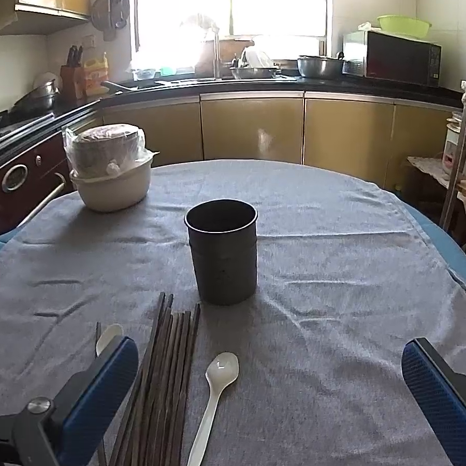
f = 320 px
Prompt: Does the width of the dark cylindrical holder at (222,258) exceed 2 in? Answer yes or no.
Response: Yes

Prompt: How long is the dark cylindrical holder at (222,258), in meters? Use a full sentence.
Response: In real life, the dark cylindrical holder at (222,258) is about 0.128 m long.

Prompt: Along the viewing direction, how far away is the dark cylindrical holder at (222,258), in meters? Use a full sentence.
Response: The dark cylindrical holder at (222,258) is at a depth of 0.339 m.

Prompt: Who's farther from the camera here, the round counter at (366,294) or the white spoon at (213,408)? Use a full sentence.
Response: Given the round counter at (366,294) and the white spoon at (213,408), the farther one from the lens is the round counter.

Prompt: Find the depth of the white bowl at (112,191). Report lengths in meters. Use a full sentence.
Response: Along the camera's viewing axis, the white bowl at (112,191) is 0.551 m out.

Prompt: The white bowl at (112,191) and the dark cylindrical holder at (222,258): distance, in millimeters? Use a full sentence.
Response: A string stretched from the white bowl at (112,191) to the dark cylindrical holder at (222,258) would measure 346 mm.

